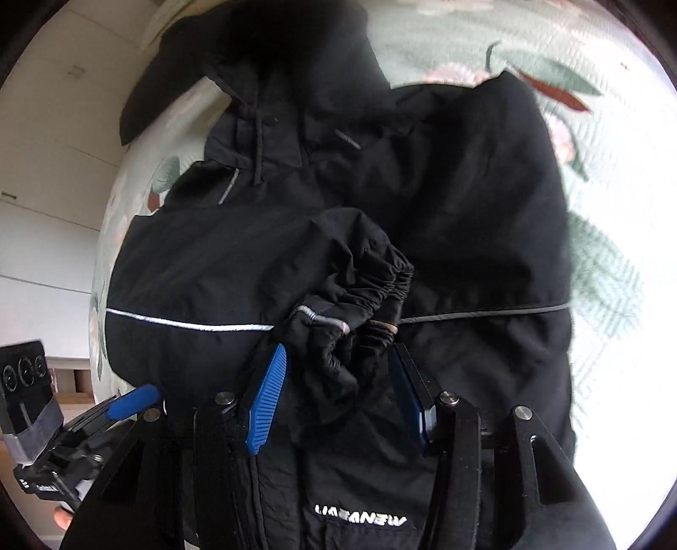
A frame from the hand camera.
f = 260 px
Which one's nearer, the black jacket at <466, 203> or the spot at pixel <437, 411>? spot at pixel <437, 411>
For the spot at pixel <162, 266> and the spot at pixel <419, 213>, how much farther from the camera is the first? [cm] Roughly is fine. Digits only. 2
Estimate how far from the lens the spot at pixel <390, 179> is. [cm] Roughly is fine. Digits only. 17
